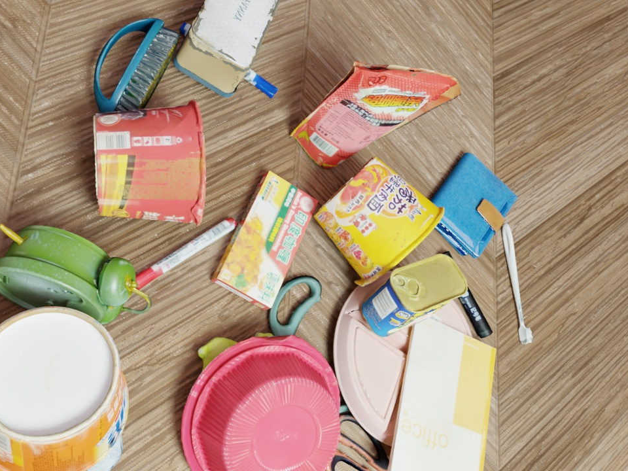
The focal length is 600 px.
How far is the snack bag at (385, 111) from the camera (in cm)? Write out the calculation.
Edges: (312, 159), (454, 77)
True span parallel to the image plane: about 19.8 cm
Span in the image = sqrt((454 - 312)^2 + (159 - 77)^2) = 164 px
Distance = focal length * true span / span in the image = 600 * 19.8 / 164 = 72.4 cm
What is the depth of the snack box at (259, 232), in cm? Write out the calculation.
Edges: (295, 186), (239, 296)
True span parallel to the image plane: about 15.2 cm
Span in the image = sqrt((295 - 239)^2 + (296 - 186)^2) = 123 px
Distance = focal length * true span / span in the image = 600 * 15.2 / 123 = 74.1 cm
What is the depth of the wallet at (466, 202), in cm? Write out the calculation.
Edges: (493, 172), (446, 239)
True span parallel to the image plane: about 11.9 cm
Span in the image = sqrt((493 - 446)^2 + (239 - 172)^2) = 82 px
Distance = focal length * true span / span in the image = 600 * 11.9 / 82 = 87.1 cm
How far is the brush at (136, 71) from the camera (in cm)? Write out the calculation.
Edges: (155, 18), (104, 112)
True span parallel to the image plane: about 12.5 cm
Span in the image = sqrt((155 - 104)^2 + (112 - 18)^2) = 107 px
Distance = focal length * true span / span in the image = 600 * 12.5 / 107 = 70.1 cm
